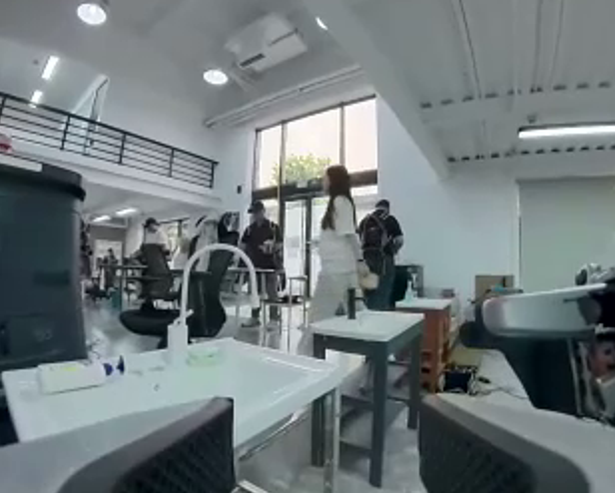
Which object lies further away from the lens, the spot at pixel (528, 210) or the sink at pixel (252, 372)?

the spot at pixel (528, 210)

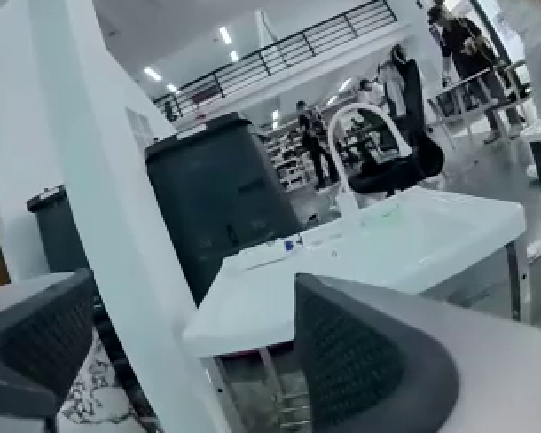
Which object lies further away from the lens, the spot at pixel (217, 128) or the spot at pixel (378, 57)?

the spot at pixel (378, 57)

